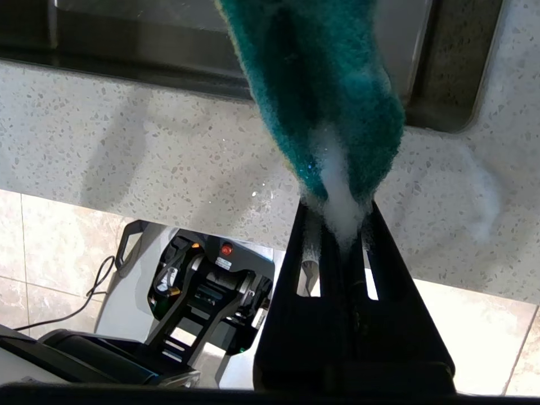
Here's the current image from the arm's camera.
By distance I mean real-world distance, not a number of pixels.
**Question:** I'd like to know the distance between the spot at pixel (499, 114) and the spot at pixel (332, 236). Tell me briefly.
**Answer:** It comes to 182mm.

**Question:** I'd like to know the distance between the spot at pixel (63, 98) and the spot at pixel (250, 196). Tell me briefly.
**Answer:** It comes to 157mm.

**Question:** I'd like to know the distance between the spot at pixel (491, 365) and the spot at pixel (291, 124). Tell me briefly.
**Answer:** It comes to 1365mm.

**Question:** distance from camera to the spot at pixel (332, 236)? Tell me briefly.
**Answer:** 98mm.

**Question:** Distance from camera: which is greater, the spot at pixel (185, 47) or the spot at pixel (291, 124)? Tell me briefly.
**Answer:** The spot at pixel (185, 47) lies farther out.

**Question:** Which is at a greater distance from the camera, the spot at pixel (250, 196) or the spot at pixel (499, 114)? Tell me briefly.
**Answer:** The spot at pixel (250, 196).

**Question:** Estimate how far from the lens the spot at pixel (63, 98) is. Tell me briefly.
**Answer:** 281mm, roughly.

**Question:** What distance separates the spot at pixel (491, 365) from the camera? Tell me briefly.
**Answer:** 1113mm.

